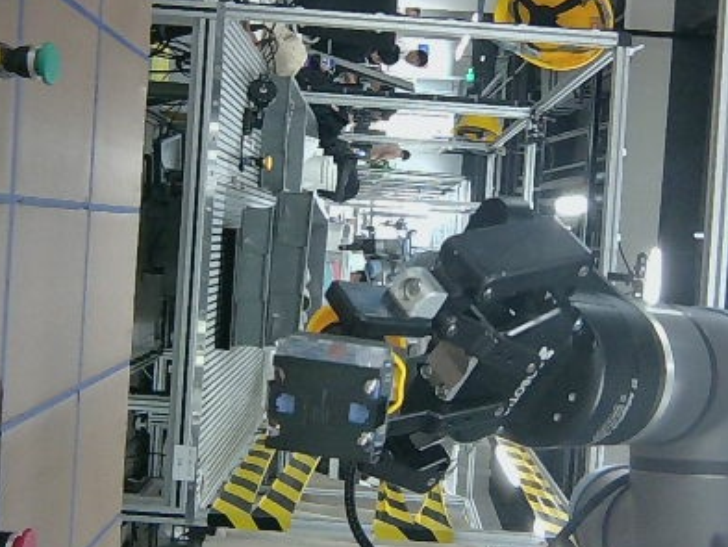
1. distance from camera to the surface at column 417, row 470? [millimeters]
Around 412 millimeters
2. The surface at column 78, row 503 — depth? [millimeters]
Around 1181 millimeters
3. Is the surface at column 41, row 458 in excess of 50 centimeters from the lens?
Yes
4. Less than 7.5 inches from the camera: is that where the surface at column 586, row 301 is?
No
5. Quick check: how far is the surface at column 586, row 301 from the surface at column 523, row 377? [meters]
Around 0.063 meters
